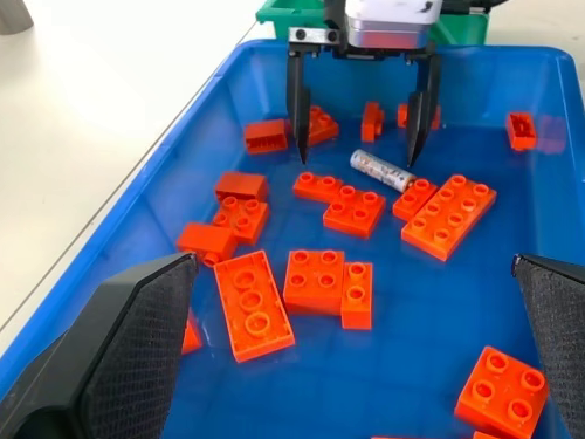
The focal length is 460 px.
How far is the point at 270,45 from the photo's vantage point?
1.099 feet

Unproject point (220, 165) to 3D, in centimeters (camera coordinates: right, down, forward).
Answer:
(-4.8, -3.5, 30.7)

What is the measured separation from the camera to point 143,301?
0.073m

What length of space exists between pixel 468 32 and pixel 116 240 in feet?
1.031

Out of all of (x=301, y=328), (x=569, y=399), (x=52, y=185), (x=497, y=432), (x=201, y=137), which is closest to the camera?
(x=569, y=399)

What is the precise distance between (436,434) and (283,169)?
0.633 feet

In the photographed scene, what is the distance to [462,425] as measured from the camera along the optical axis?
18.5 centimetres

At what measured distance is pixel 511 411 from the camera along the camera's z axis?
16.8 centimetres

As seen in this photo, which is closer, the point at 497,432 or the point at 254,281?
the point at 497,432

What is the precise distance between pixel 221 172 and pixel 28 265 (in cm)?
13.6

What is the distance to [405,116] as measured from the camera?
0.325 metres

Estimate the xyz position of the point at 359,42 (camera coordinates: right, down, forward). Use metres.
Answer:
(0.032, -0.085, 0.221)

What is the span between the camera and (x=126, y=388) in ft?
0.216

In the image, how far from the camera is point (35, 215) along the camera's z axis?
13.07 inches

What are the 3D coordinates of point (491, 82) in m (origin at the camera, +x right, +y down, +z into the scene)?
(0.133, -0.091, 0.301)

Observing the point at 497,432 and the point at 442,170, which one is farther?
the point at 442,170

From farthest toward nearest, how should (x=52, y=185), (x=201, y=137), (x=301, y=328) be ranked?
(x=52, y=185)
(x=201, y=137)
(x=301, y=328)

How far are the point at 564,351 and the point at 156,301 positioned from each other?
72 millimetres

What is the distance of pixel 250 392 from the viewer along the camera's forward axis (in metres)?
0.209

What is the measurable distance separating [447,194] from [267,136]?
0.427 ft

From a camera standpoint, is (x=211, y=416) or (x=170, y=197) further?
(x=170, y=197)

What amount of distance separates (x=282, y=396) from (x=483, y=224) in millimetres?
147

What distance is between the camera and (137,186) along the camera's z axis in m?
0.237
